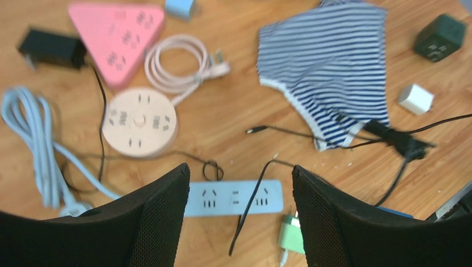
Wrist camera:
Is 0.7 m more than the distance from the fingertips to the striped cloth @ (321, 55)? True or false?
True

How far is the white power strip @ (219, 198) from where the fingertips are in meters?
Approx. 0.184 m

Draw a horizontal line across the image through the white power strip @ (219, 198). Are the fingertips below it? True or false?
False

